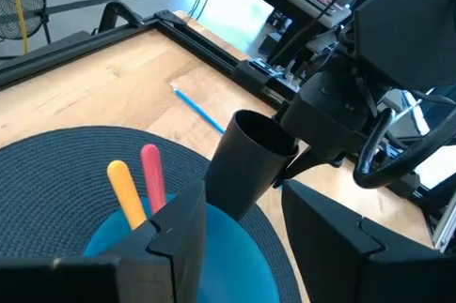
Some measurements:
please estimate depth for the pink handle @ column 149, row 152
about 27.2 centimeters
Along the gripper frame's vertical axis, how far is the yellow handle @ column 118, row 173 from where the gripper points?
5.8 centimeters down
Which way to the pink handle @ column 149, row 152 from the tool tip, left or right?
left
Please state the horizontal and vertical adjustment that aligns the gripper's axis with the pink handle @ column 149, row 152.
6.8 centimeters left, then 5.0 centimeters down
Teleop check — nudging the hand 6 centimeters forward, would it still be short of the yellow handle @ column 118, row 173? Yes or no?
yes
